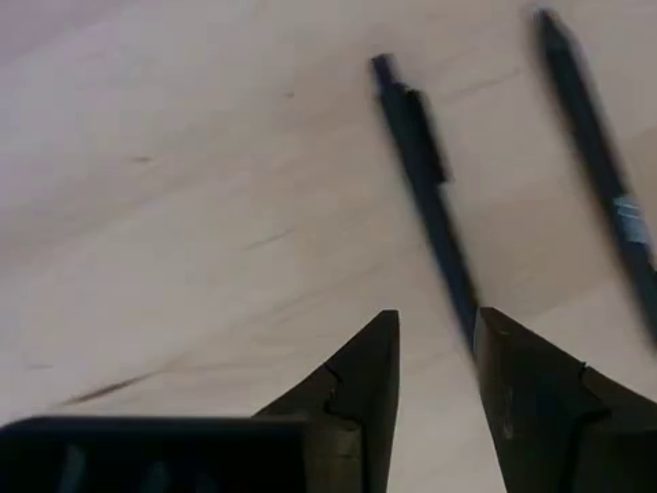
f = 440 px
sideways move needed to align with the black pen at <650, 285>? Answer in millimeters. Tell me briefly. -> Looks like 86 mm right.
How much does the wrist need to advance for the fingertips to be even with the black pen at <650, 285>? Answer in millimeters. Tell me briefly. -> Roughly 49 mm ahead of the tips.
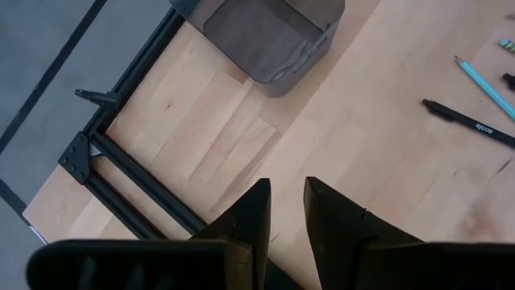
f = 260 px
sideways move needed to align with the black frame rail? Answer in millimeters. Tell me briefly. -> Looks like 289 mm left.
How much does the wrist need to advance for the fingertips to be even with the black frame rail? Answer in millimeters. Tell me briefly. -> Roughly 264 mm ahead of the tips.
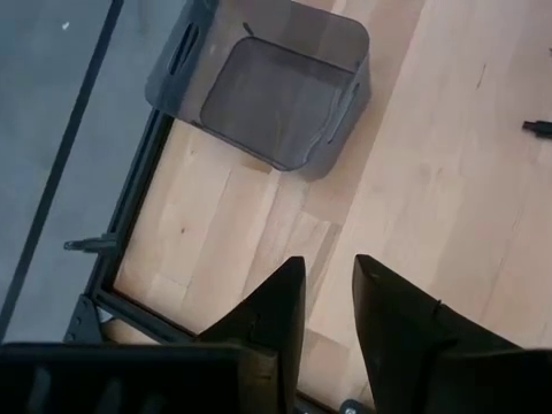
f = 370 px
sideways move needed to align with the grey bin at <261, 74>? Answer in millimeters. Tell me briefly. -> Looks like 48 mm left.
How much does the wrist need to advance for the fingertips to be even with the grey bin? Answer in millimeters. Tell me briefly. -> Roughly 346 mm ahead of the tips.
